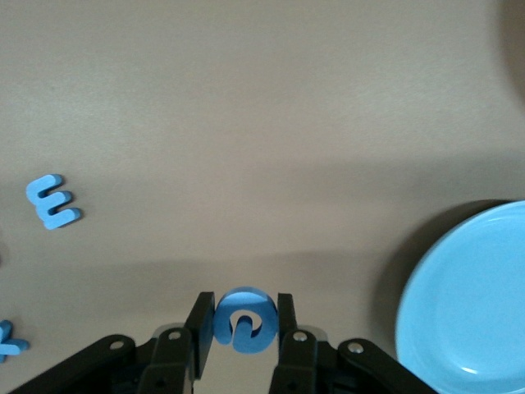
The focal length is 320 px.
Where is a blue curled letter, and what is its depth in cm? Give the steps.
Location: (250, 341)
Edges: (233, 346), (260, 291)
Span in pixels = √((260 − 233)² + (346 − 291)²) = 61 px
True span ≈ 3.0 cm
Distance from the camera = focal length × true span / span in pixels = 320 × 3.0 / 61 = 15.7 cm
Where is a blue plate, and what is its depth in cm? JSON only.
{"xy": [460, 326], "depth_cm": 26.2}
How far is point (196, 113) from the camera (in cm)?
22.9
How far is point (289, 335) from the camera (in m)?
0.118
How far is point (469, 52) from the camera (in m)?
0.231
